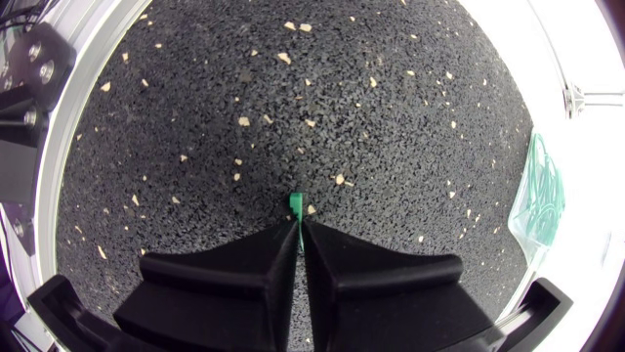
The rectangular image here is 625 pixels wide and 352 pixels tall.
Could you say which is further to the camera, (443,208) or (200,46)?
(443,208)

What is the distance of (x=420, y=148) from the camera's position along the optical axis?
12.5cm

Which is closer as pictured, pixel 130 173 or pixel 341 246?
pixel 341 246

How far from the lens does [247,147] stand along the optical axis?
10.6 cm

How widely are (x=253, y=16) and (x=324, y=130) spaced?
2.97 inches

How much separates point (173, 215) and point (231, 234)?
0.034 metres

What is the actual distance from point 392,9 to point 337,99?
0.082 m

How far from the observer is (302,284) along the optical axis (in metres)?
0.118

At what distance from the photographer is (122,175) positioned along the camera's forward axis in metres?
0.093

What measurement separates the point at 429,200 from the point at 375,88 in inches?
3.18

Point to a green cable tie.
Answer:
(295,202)

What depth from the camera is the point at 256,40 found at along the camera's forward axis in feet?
0.333

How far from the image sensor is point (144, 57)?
0.294 feet

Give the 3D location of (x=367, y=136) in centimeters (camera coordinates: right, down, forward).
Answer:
(3.5, -1.6, 11.7)

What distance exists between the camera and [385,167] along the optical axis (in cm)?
12.1

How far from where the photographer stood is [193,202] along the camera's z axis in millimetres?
103

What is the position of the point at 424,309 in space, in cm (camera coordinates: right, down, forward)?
(2.4, 2.8, 3.2)

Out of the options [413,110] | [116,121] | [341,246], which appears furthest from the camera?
[413,110]
